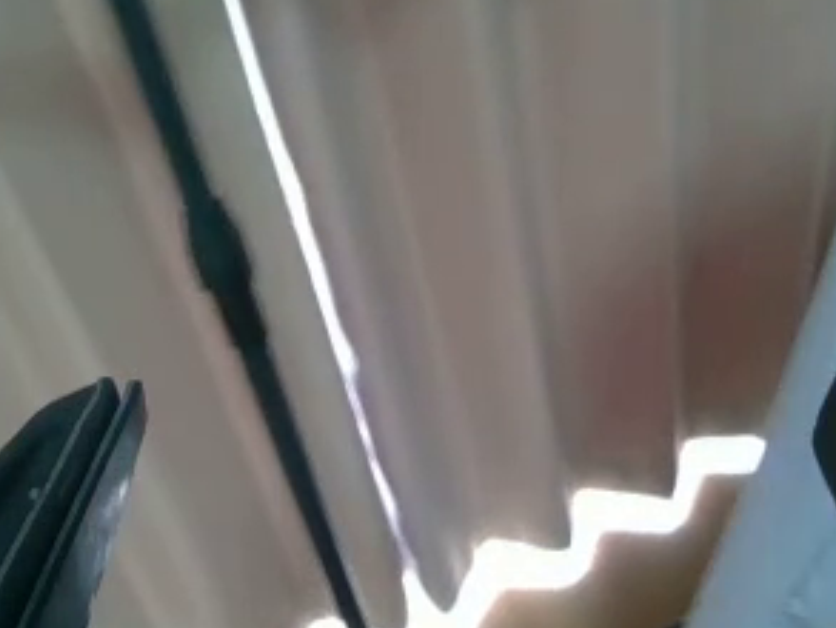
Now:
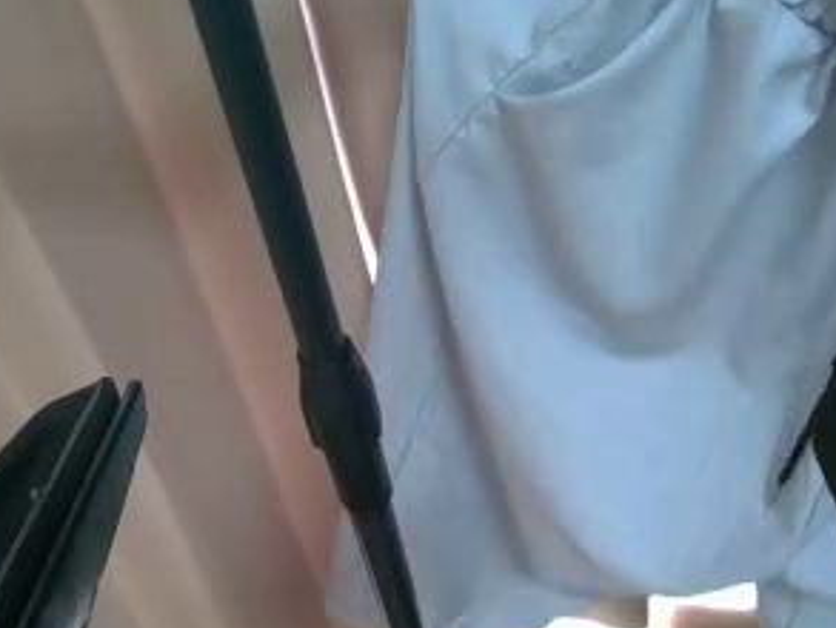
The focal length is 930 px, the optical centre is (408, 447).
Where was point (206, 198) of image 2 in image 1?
[145, 126]
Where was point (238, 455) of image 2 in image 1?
[182, 361]
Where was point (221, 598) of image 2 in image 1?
[171, 495]
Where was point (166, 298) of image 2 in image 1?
[113, 214]
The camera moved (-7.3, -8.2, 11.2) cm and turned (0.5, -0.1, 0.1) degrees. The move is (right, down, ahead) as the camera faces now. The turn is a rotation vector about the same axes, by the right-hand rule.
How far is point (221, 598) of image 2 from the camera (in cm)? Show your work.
In image 1: (171, 495)
Lens distortion: small
With the camera's turn undone = (171, 495) rotated by (-0.5, 0.1, -0.1) degrees = (173, 504)
Disparity in y = 504 − 598 = -94 px
Pixels from centre = 504 − 447 = 57 px
Depth = (focal length × move down − pixels from centre × move ahead) / disparity = (930 × (-8.2) − 57 × 11.2) / (-94) = (-7626 − 638.4) / (-94) = -8264.4 / (-94) = 87.9 cm
